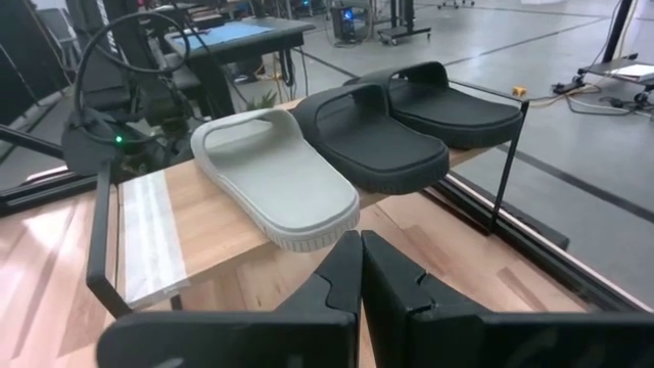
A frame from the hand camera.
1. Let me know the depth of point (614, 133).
81.9 in
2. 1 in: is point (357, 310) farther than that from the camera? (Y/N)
Y
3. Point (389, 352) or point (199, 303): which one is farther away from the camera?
point (199, 303)
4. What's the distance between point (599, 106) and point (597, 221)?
53.9 in
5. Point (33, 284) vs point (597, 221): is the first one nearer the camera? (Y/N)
Y
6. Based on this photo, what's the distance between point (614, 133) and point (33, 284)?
110.2 in
